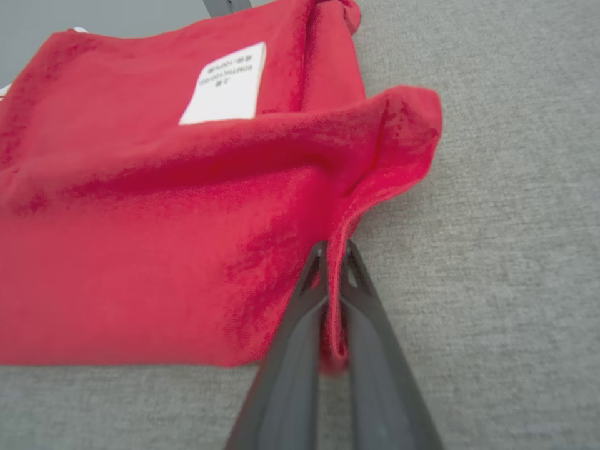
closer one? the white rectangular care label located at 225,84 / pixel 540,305 pixel 540,305
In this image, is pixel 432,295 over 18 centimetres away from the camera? no
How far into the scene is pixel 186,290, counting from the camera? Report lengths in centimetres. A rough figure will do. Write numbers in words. ten centimetres
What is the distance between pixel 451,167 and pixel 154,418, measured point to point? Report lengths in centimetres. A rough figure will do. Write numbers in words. thirteen centimetres
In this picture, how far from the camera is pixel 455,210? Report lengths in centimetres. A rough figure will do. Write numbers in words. ten centimetres
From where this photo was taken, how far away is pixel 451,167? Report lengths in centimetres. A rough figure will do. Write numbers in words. eleven centimetres
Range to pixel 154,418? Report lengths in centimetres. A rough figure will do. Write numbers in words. ten centimetres
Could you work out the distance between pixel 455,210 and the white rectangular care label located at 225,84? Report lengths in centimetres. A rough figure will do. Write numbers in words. nine centimetres
